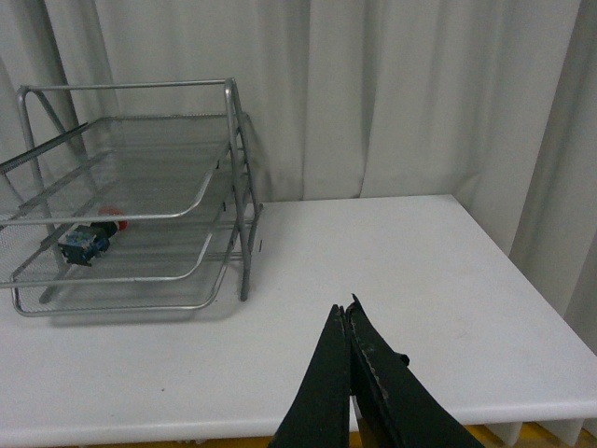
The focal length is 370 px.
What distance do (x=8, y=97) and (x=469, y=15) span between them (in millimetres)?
759

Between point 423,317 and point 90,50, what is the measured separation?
2.063 feet

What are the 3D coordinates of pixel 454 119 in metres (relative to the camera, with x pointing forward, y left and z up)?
(0.668, -0.282, 0.196)

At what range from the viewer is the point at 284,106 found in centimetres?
64.6

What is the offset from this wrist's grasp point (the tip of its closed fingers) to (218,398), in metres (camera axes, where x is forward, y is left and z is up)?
(0.276, 0.090, -0.150)

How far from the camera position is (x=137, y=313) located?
0.488 metres

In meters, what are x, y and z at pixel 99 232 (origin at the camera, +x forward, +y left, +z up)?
(0.436, 0.236, -0.005)

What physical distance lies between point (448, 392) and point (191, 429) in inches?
10.12

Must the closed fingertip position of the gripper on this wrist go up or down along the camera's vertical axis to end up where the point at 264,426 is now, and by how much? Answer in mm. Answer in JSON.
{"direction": "down", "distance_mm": 165}

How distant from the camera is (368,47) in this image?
1.999 ft

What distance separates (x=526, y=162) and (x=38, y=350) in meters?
0.776

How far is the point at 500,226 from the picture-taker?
0.699 m

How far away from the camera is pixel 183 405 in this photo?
0.371 meters

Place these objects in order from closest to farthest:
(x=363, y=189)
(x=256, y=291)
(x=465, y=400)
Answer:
(x=465, y=400) < (x=256, y=291) < (x=363, y=189)

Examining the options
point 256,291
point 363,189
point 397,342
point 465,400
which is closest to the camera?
point 465,400

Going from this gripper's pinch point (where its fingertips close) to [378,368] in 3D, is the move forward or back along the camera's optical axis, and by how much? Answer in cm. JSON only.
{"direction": "back", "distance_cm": 2.7}

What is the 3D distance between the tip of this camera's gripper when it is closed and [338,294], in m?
0.418

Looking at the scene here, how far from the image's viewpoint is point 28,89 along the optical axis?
0.502 metres

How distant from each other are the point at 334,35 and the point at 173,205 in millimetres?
384

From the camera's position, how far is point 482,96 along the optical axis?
0.652 meters

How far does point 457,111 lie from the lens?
660 mm

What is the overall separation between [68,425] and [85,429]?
0.74 inches

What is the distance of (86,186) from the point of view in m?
0.535

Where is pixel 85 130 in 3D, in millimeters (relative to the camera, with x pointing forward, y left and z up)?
(611, 354, 163)

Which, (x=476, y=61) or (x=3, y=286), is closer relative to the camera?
(x=3, y=286)

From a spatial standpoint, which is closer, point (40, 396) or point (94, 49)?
point (40, 396)

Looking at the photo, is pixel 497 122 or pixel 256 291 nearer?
pixel 256 291
